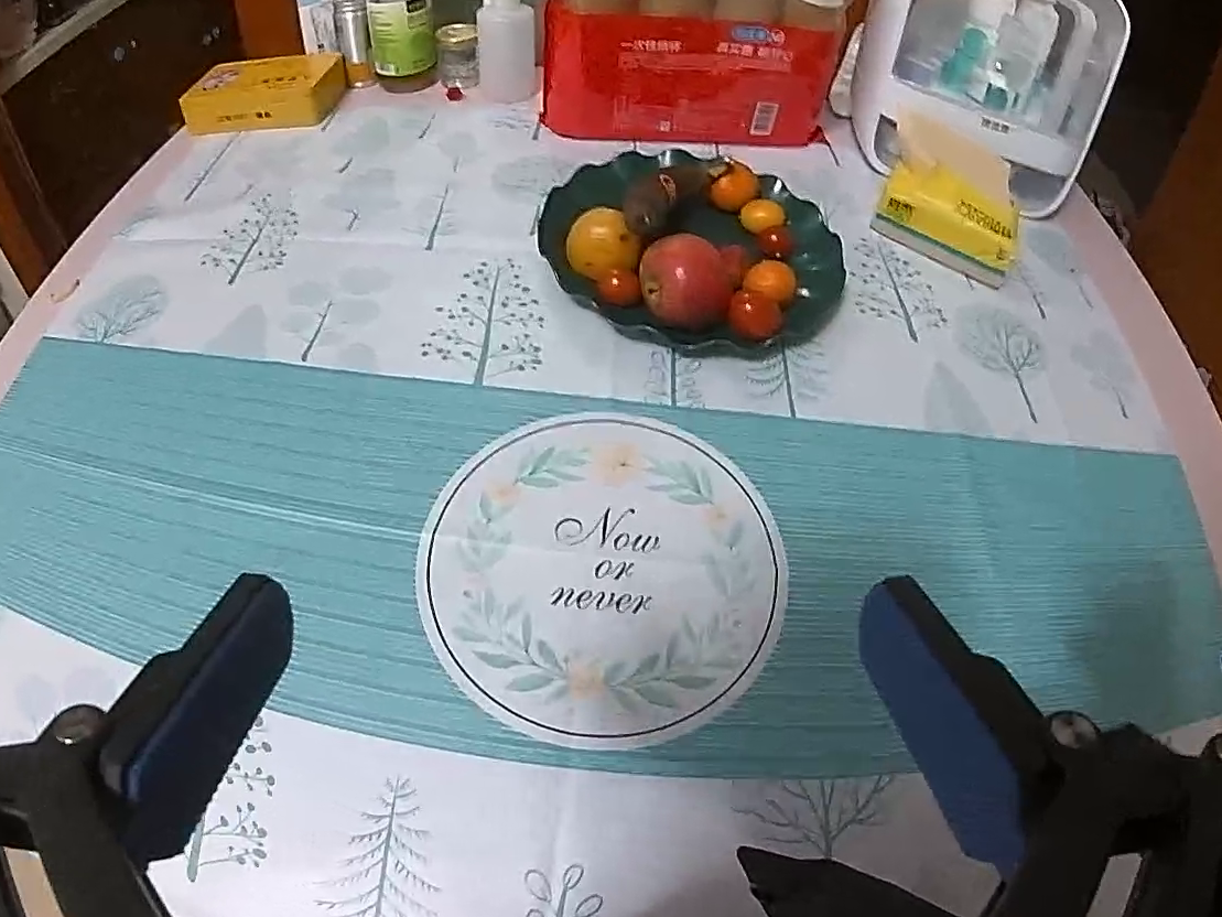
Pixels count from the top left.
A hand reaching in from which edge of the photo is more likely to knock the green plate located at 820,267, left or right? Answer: right
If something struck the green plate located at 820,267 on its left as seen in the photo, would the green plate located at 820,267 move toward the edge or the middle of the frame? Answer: the edge
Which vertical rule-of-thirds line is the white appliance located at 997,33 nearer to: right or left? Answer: right
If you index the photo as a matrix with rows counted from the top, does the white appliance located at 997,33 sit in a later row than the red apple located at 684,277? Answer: no
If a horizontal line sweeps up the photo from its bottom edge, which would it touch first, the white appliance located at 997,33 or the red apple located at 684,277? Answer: the red apple
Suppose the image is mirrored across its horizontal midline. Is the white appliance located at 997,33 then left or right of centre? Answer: right
